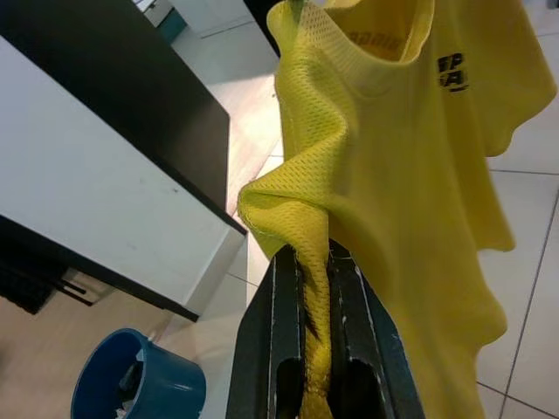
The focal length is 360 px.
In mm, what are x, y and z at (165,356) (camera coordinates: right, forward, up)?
(-334, 1003, -426)

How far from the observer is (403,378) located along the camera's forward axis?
6.4cm

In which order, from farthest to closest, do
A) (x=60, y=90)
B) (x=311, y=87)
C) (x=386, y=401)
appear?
(x=60, y=90)
(x=311, y=87)
(x=386, y=401)

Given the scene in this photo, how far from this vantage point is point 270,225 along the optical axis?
0.09m

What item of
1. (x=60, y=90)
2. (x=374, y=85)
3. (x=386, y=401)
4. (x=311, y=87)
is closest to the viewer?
(x=386, y=401)

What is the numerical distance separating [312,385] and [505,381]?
90.6cm

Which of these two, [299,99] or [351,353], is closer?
[351,353]

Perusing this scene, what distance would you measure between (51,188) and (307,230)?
972mm

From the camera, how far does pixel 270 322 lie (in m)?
0.07

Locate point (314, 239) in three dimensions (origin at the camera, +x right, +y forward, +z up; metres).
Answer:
(0.008, 0.085, -0.008)

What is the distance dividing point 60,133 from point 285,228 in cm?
97.0

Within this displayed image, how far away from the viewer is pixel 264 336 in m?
0.07

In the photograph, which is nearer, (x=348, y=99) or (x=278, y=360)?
(x=278, y=360)

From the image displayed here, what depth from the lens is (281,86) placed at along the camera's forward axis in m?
0.11

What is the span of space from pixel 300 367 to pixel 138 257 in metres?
1.09

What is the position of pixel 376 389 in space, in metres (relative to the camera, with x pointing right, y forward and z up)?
(0.017, 0.063, -0.033)

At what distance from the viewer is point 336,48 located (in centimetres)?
11.9

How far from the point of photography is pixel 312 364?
74 millimetres

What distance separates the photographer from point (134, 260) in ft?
3.44

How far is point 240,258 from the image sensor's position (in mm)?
1292

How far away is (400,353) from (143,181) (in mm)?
1054

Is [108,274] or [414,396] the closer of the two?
[414,396]

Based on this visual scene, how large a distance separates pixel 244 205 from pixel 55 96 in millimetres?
957
